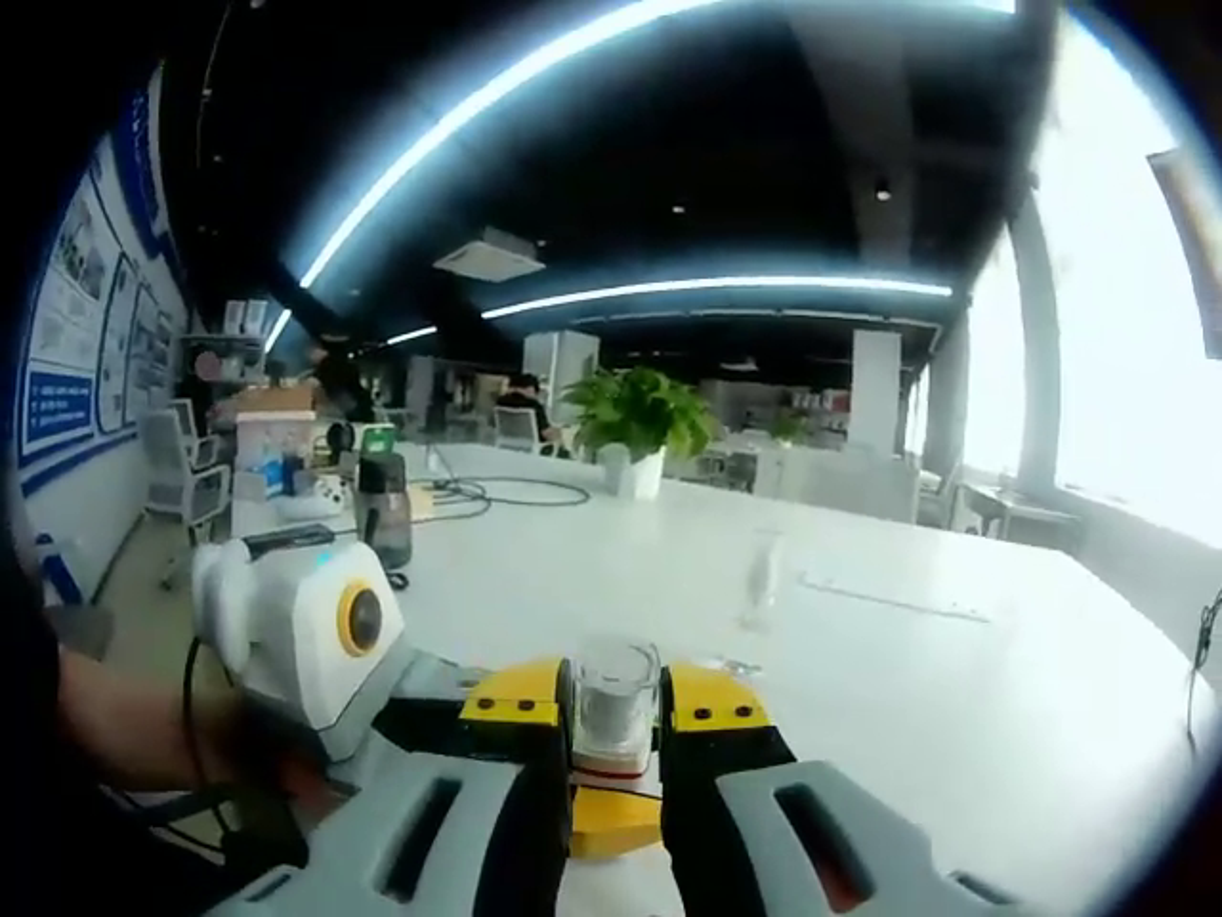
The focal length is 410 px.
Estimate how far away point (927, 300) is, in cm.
323.7
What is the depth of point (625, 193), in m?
2.592
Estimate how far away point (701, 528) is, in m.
0.776
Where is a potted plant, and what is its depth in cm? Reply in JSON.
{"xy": [638, 415], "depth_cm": 89.2}
